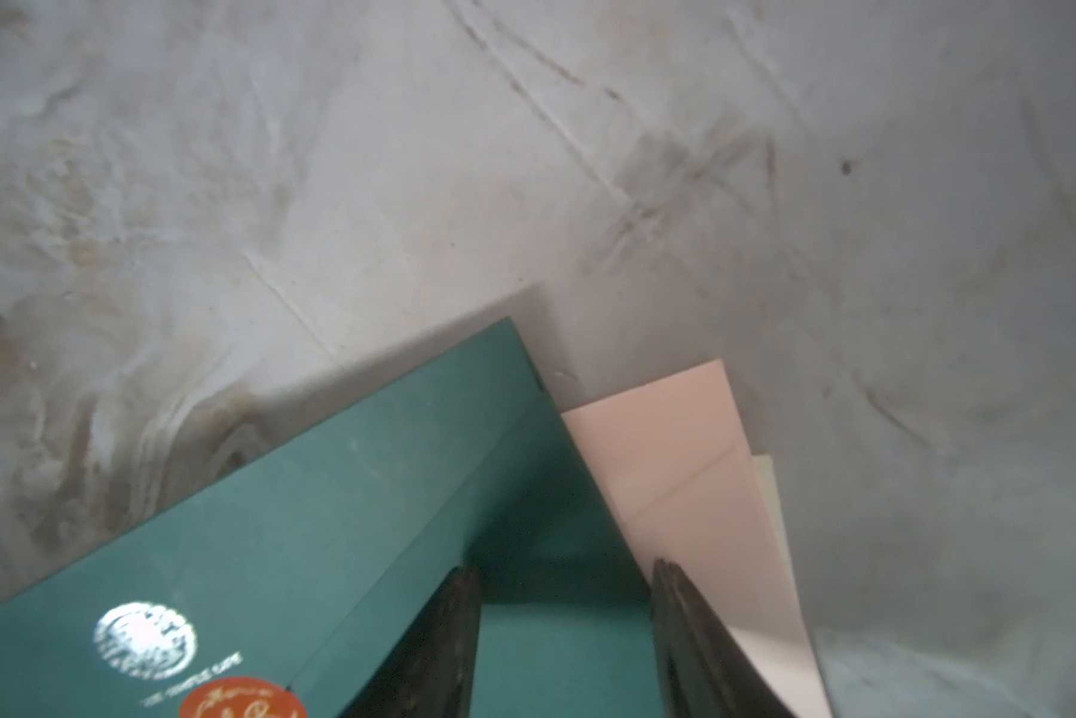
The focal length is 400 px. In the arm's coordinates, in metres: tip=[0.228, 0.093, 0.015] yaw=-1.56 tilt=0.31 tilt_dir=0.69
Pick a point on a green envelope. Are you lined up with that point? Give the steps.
Green envelope: pixel (373, 528)
Going straight down, the gripper lands at: (567, 585)
Offset right in the image ≈ -0.045 m
Offset up in the image ≈ 0.012 m
Image right, in the arm's axes = (cos(yaw), sin(yaw)) = (cos(-1.56), sin(-1.56)) = (0.011, -1.000)
Image up, in the arm's axes = (-sin(yaw), cos(yaw)) = (1.000, 0.011)
Move = offset right × image right + offset up × image up = -0.045 × (0.011, -1.000) + 0.012 × (1.000, 0.011) = (0.012, 0.045) m
New position = tip + move = (0.228, 0.093) + (0.012, 0.045) = (0.240, 0.138) m
Length of the move = √(0.012² + 0.045²) = 0.047 m
Lined up (within 0.02 m)? 0.047 ≥ 0.02, so no
